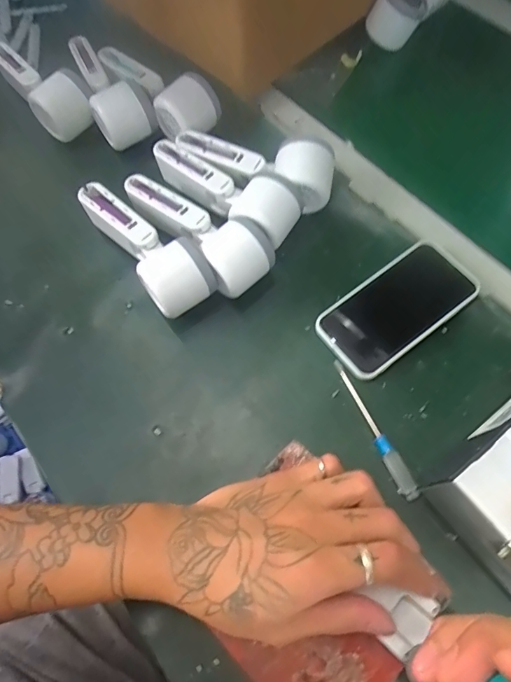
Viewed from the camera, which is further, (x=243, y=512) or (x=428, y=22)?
(x=428, y=22)

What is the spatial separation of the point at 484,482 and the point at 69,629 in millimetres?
435

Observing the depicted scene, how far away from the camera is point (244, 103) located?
49.4 centimetres

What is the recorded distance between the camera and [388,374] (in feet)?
1.282

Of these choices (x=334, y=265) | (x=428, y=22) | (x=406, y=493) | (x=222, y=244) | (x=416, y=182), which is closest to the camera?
(x=406, y=493)

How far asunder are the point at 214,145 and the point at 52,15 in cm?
39.6

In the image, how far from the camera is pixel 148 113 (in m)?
0.482

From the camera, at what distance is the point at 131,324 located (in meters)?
0.406

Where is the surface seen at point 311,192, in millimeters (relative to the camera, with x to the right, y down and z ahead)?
(54, -144, 427)

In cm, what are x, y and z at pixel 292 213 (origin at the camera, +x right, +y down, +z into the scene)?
(3.5, -12.1, 41.7)

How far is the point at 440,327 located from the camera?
0.403 metres

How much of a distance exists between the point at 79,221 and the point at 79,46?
314 mm

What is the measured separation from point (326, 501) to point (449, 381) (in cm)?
18.2

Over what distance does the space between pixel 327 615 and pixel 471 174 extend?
944 mm

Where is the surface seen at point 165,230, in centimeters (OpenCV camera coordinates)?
(-8.7, -10.7, 42.6)

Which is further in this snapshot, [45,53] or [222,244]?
[45,53]

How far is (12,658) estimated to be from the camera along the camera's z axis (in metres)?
0.436

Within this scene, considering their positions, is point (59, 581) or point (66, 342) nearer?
point (59, 581)

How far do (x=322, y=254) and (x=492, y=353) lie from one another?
18.3cm

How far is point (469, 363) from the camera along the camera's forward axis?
0.391 metres

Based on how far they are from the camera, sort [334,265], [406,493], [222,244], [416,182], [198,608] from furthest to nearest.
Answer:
1. [416,182]
2. [334,265]
3. [222,244]
4. [406,493]
5. [198,608]

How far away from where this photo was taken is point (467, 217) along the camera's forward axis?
3.443 feet

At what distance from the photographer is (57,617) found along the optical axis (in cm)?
45.9
